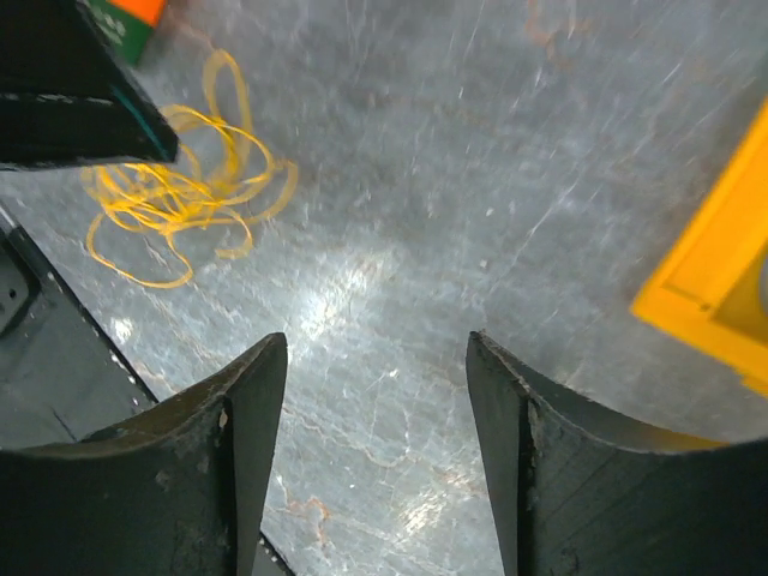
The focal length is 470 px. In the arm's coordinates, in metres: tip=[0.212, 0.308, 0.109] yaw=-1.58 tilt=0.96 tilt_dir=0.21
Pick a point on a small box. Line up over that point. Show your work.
Small box: at (126, 21)
Where the gripper would land: (429, 331)
Gap right in the picture ≈ -0.173 m
Gap up in the picture ≈ 0.180 m
Picture right, in the arm's axes = (cos(yaw), sin(yaw)) = (cos(-1.58), sin(-1.58)) = (-0.009, -1.000)
Picture up, in the arm's axes = (-sin(yaw), cos(yaw)) = (1.000, -0.009)
Move = gap right × picture right + gap up × picture up = -0.173 × (-0.009, -1.000) + 0.180 × (1.000, -0.009) = (0.182, 0.171) m
Target = tip + move = (0.212, 0.308) + (0.182, 0.171) = (0.394, 0.479) m
Distance to move = √(0.182² + 0.171²) = 0.250 m
Lined up before the move (within 0.02 m)? 0.250 ≥ 0.02, so no
